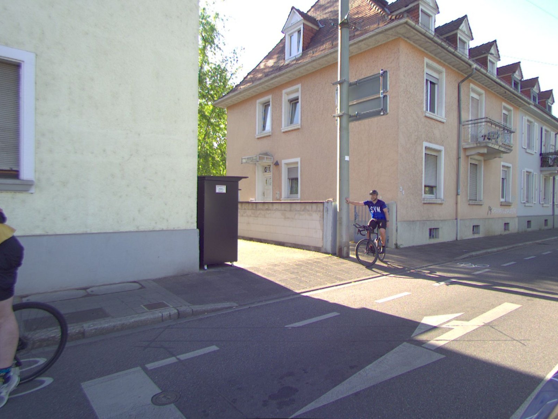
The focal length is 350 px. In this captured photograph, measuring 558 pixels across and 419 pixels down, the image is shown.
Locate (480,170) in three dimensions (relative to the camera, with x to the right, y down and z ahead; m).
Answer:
(9.94, -1.84, 16.90)

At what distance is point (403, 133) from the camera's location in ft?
39.9

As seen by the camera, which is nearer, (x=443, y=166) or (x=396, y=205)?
(x=396, y=205)

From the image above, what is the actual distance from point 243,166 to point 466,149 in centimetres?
1123

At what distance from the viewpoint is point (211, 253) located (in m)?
7.47

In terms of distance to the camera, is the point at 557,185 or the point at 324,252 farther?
the point at 557,185

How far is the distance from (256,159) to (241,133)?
134 inches

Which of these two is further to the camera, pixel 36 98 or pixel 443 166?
pixel 443 166

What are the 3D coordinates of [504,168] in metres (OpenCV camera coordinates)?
(12.26, -2.17, 18.62)

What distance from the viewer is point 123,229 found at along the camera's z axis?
636cm

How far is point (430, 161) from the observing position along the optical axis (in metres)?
13.8

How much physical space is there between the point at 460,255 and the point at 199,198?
8.25 m

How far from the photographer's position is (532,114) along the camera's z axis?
2134 centimetres

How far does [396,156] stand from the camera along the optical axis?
478 inches

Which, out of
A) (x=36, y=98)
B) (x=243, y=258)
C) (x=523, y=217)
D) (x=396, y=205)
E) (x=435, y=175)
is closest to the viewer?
(x=36, y=98)

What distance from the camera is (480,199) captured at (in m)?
16.4

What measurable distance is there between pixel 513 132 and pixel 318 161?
12.6m

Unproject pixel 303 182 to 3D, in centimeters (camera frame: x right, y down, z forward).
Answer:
(110, -120, 1579)

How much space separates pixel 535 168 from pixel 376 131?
1571 centimetres

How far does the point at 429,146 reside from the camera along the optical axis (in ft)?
44.6

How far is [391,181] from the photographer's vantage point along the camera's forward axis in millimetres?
12290

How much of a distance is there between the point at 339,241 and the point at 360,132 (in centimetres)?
543

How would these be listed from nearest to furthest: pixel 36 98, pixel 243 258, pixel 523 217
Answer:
1. pixel 36 98
2. pixel 243 258
3. pixel 523 217
